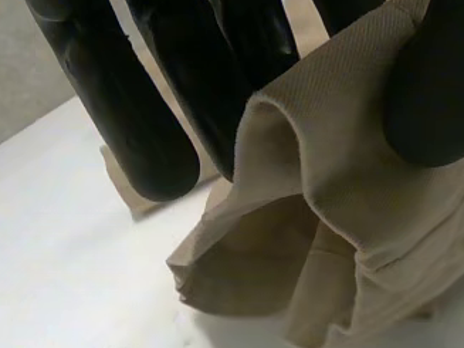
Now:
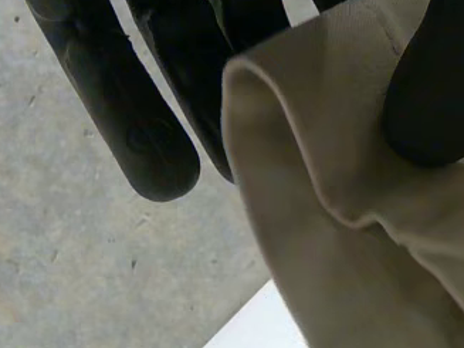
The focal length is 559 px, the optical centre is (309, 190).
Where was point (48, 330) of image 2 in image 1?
[19, 28]
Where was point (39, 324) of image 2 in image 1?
[12, 22]
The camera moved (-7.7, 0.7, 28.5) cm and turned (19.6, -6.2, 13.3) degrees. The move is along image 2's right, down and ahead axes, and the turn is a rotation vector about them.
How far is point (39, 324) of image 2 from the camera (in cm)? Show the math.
In image 1: (12, 22)
Lens distortion: small
Corrected for the turn = (12, 22) rotated by (-19.6, 6.2, -13.3) degrees = (84, 280)
Parallax in x = 84 - 39 = 45 px
Pixels from centre = 84 - 309 = -225 px
Depth = (focal length * move right - pixels from centre * move ahead) / parallax = (559 * (-7.7) - (-225) * 28.5) / 45 = (-4304.3 - (-6412.5)) / 45 = 2108.2 / 45 = 46.8 cm
